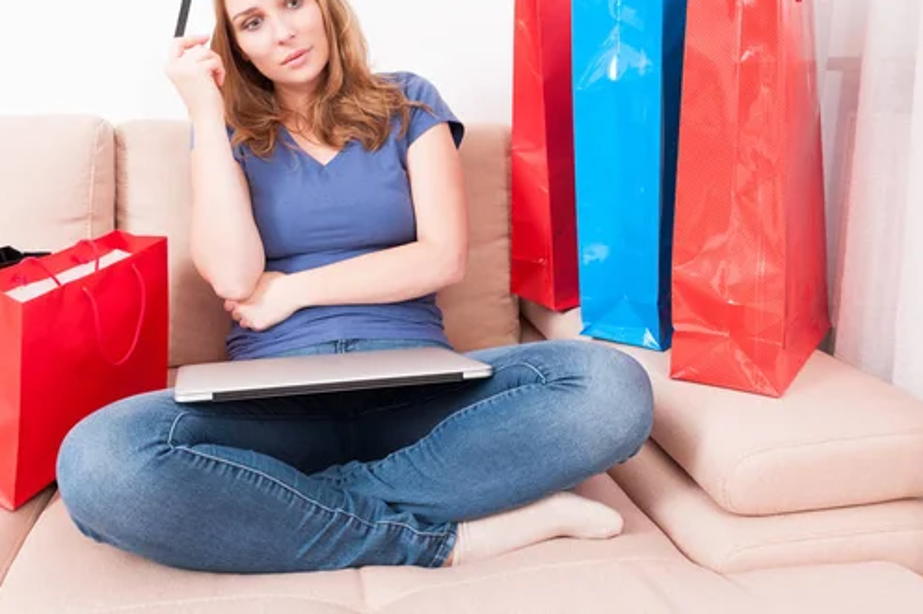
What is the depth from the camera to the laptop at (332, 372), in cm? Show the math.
Edges: (172, 390), (488, 364)
Physical size across the view: about 36.8 cm
Apparent size = sqrt((488 - 172)^2 + (390 - 364)^2) = 317 px
Focal length: about 920 px
Distance from the camera = focal length * physical size / apparent size = 920 * 36.8 / 317 = 106.8 cm
